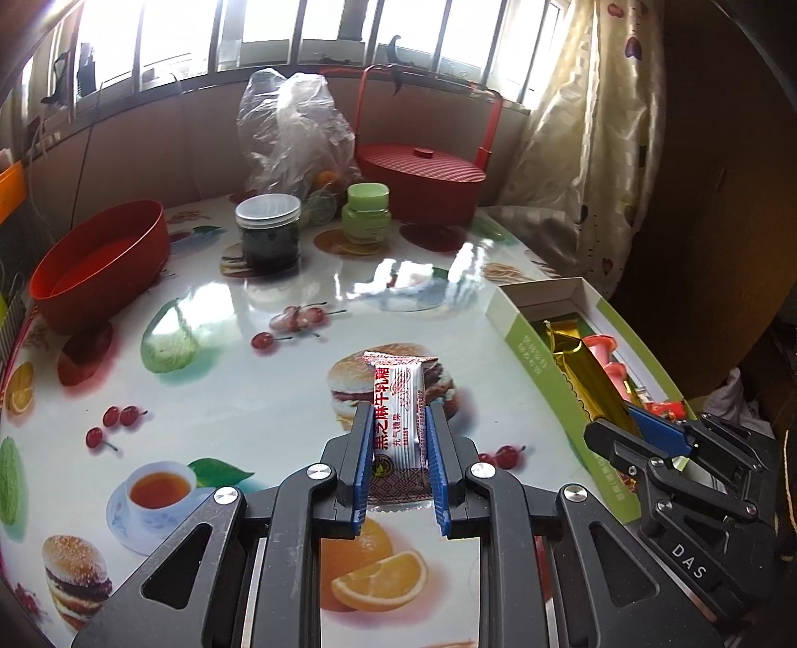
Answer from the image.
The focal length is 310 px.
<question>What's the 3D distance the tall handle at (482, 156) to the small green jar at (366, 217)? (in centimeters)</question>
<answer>27.8 cm</answer>
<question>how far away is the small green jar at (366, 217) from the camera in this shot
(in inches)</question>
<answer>13.1 in</answer>
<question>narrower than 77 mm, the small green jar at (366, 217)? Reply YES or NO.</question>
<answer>YES</answer>
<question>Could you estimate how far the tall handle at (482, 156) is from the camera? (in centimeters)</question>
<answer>44.9 cm</answer>
